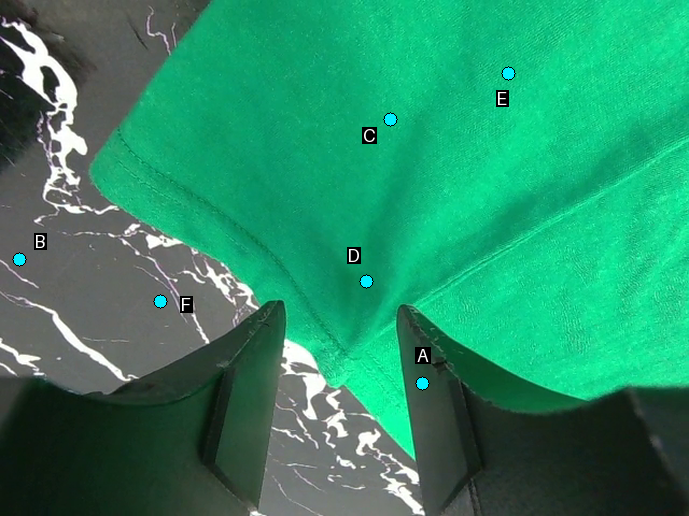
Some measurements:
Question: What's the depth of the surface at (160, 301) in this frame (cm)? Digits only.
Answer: 18.7

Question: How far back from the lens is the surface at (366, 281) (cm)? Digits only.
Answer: 16.5

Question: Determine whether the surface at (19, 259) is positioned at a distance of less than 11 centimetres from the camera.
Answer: Nope.

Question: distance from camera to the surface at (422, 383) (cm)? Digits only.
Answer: 10.8

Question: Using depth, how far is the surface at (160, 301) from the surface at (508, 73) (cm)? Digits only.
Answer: 16.4

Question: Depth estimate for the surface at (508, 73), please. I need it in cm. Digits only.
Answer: 12.5

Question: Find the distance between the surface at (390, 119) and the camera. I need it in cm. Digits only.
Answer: 13.5

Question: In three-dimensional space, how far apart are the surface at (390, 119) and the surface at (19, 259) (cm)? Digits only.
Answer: 17.1

